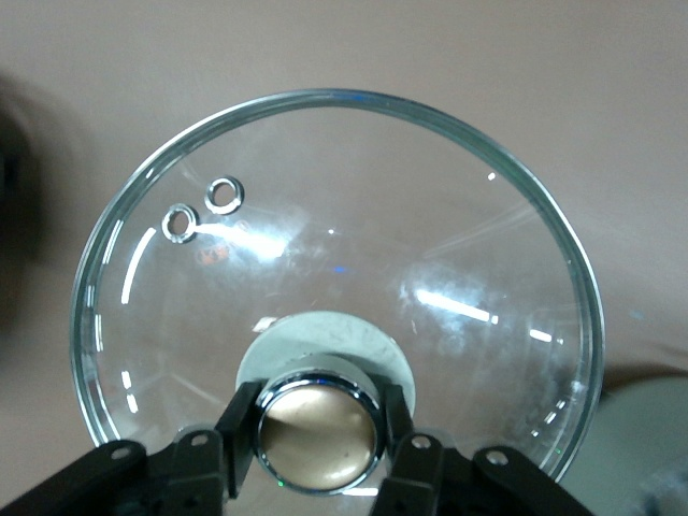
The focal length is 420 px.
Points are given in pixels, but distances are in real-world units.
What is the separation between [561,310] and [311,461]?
0.151 meters

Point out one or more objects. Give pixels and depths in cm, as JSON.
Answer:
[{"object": "lid", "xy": [334, 258], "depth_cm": 22.6}]

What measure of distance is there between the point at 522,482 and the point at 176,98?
0.486m

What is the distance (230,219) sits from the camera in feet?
0.653

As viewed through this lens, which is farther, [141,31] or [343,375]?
[141,31]

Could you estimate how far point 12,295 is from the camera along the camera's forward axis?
1.675ft

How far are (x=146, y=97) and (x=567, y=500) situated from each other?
0.515m

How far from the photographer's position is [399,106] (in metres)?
0.167

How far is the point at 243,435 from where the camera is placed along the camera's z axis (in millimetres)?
133

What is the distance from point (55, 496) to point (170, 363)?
0.118 metres

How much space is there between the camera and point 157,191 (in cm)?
18.5

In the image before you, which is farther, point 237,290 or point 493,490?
point 237,290

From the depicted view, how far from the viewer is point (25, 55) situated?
0.464m

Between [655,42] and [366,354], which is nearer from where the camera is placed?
[366,354]

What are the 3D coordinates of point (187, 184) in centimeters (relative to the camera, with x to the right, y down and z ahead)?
(-7.3, -3.6, 18.9)

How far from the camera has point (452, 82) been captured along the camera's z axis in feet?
1.412

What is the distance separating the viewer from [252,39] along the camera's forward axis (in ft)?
1.446

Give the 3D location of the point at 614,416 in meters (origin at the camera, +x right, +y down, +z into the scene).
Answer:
(0.271, 0.156, 0.418)
